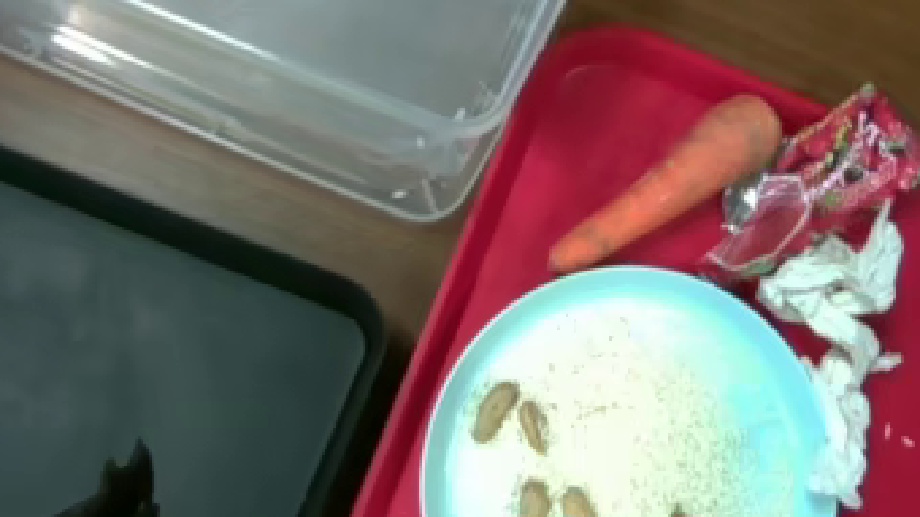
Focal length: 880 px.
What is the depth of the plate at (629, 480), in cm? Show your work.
Actual size ≈ 17.7 cm
Edges: (420, 487), (821, 487)
Size in the image = 821 - 420 = 401 px
Distance = focal length * actual size / size in the image = 880 * 17.7 / 401 = 38.8 cm
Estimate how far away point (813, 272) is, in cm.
39.6
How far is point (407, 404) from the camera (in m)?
0.371
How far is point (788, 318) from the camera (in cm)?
40.3
